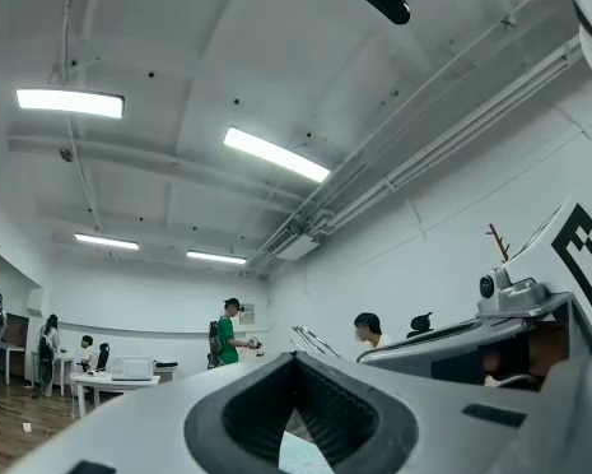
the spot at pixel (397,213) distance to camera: 285.7cm
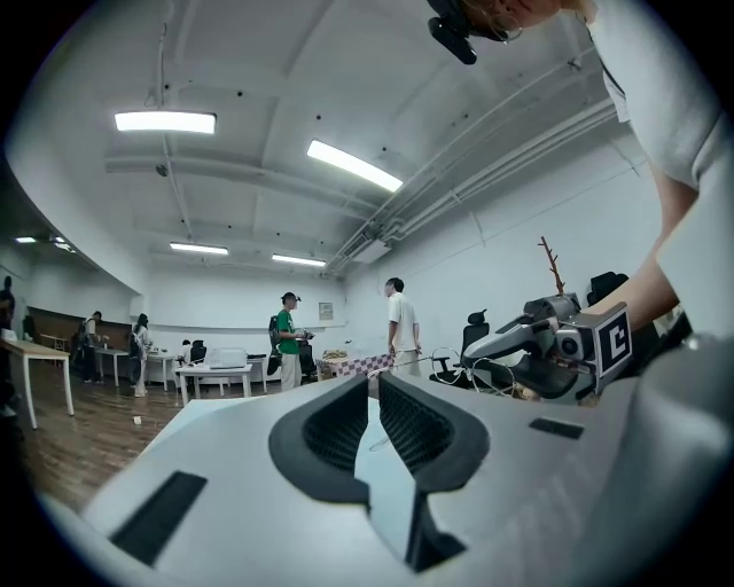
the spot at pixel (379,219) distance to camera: 350.7cm
